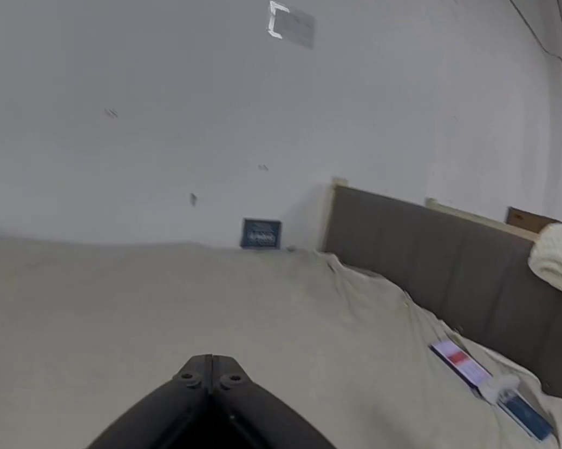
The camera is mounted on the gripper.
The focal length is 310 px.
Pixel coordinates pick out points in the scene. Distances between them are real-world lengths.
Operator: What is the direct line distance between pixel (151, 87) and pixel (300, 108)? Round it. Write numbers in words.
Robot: sixty-two centimetres
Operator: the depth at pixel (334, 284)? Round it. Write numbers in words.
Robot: ninety-eight centimetres
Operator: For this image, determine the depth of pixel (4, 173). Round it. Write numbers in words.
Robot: seventy-six centimetres
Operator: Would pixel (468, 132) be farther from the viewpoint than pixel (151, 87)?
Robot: yes
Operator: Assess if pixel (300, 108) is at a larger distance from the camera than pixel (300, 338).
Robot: yes
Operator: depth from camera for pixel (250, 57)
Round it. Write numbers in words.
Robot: one hundred eleven centimetres
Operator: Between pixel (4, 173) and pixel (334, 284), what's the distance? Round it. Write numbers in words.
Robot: one hundred twenty-one centimetres
